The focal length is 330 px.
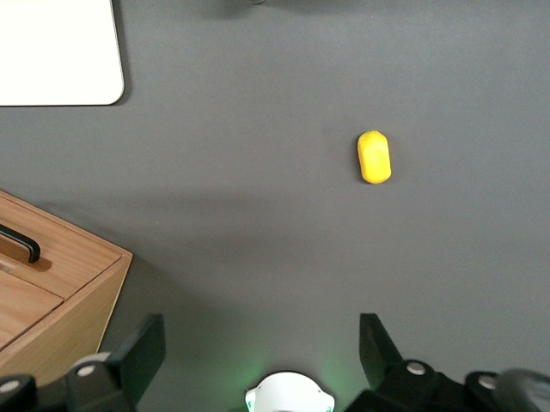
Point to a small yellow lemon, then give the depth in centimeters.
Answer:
(374, 156), 48.7 centimeters

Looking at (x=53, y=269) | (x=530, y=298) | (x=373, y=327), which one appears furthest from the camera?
(x=530, y=298)

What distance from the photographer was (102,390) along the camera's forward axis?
3.34 inches

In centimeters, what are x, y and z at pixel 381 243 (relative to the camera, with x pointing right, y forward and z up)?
(17.7, 57.5, -6.4)

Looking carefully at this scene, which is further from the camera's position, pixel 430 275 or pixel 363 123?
pixel 430 275

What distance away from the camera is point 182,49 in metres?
0.504

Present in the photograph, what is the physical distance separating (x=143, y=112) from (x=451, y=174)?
50.9 cm

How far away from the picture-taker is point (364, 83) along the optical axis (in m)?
0.496

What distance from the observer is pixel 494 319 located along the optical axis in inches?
23.78

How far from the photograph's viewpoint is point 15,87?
544 mm

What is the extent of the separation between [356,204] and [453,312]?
28.0 cm

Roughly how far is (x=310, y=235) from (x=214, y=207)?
176 millimetres

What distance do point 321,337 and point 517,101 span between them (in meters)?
0.520

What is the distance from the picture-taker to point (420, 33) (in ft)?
1.539

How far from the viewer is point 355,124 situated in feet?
1.694

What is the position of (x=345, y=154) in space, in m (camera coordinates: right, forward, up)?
(0.107, 0.532, 0.084)

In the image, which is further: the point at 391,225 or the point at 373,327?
the point at 391,225

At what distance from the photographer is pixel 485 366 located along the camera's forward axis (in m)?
0.638
